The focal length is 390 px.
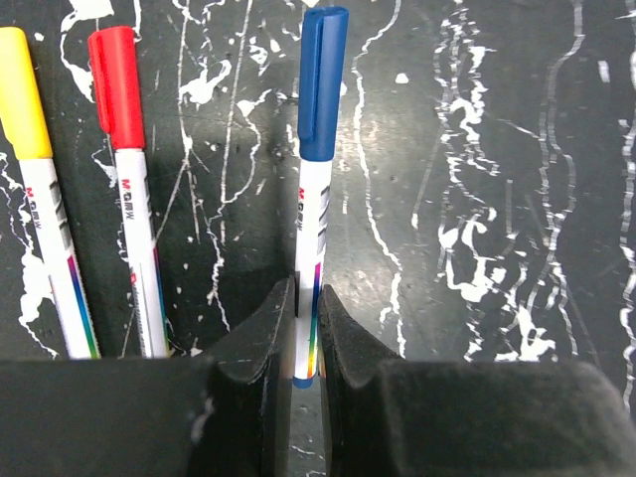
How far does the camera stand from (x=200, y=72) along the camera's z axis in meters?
0.148

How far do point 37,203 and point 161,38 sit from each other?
0.244 ft

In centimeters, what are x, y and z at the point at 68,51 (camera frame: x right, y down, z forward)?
(-8.7, -6.8, 13.8)

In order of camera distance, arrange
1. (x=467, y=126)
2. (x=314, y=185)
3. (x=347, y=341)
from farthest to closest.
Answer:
(x=467, y=126) > (x=314, y=185) > (x=347, y=341)

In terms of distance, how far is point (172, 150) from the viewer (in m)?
0.151

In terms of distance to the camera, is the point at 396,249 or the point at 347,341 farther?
the point at 396,249

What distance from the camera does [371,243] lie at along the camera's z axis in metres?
0.174

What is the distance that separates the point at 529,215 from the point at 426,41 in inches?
3.72

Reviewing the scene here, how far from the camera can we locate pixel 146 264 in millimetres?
147

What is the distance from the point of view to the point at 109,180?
0.486 feet

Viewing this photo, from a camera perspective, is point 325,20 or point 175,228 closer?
point 325,20

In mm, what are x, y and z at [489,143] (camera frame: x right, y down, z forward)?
(81, -44, 176)

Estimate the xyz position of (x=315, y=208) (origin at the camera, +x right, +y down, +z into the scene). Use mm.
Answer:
(1, -10, 124)

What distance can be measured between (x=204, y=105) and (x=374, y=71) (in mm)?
70

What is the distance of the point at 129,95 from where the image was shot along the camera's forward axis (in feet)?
0.445

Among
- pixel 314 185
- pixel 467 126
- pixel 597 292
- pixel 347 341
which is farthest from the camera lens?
pixel 597 292

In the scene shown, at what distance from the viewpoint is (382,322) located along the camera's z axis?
0.595 ft

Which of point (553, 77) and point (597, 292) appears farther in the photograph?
point (597, 292)

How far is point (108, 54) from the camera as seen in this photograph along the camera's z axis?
0.132 m

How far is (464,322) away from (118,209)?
16.4 centimetres

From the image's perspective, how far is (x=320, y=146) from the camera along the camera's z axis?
0.374 feet

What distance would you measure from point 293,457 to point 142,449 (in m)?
0.178

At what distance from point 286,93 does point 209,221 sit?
0.196ft
